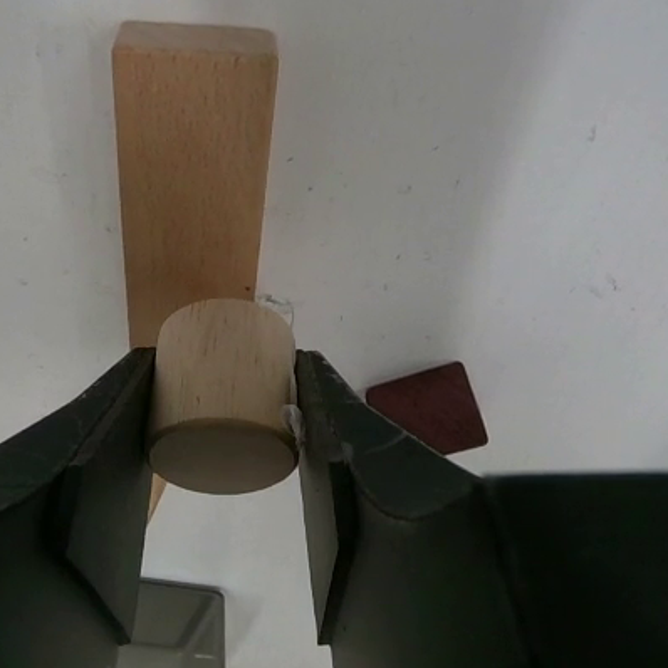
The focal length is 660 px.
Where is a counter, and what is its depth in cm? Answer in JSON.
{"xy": [579, 131], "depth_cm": 14.0}
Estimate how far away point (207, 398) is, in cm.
11.7
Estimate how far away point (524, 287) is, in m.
0.169
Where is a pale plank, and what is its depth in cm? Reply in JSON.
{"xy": [195, 163], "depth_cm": 12.9}
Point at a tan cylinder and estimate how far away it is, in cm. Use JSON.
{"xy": [220, 400], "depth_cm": 11.7}
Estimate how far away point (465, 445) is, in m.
0.186
